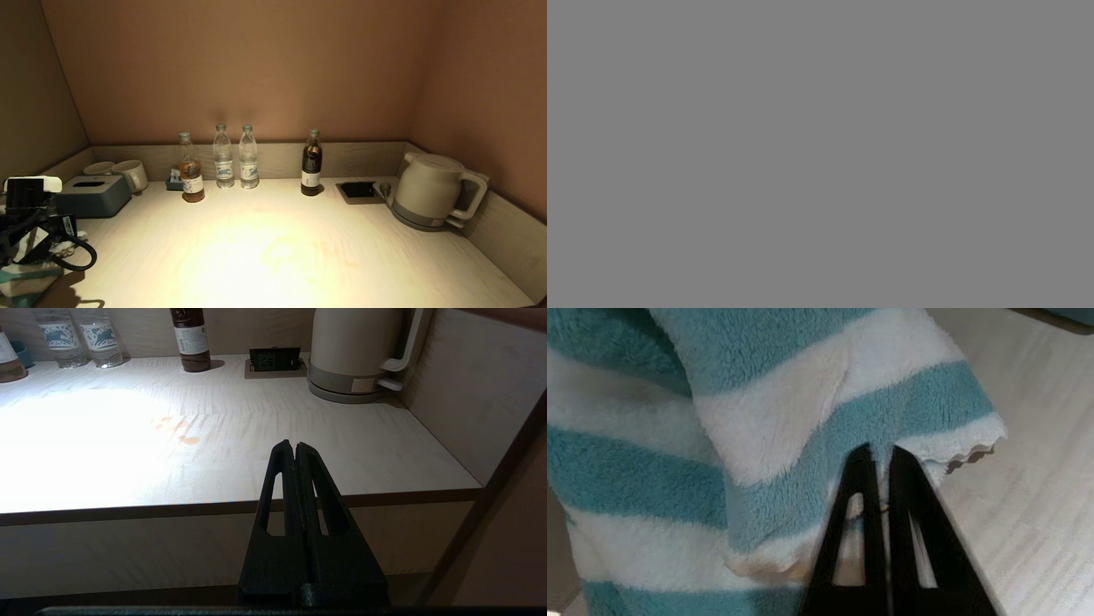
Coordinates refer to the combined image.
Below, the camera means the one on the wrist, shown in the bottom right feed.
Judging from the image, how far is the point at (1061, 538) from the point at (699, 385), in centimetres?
Approximately 18.1 centimetres.
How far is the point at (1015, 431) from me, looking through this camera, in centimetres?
Somewhere near 23.0 centimetres.
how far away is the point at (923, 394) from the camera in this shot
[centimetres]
The camera is 17.5 centimetres from the point at (923, 394).
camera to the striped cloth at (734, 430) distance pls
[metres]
Somewhere near 0.121 metres.
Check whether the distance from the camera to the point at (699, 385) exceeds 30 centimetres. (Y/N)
N
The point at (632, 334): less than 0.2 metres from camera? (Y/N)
Y
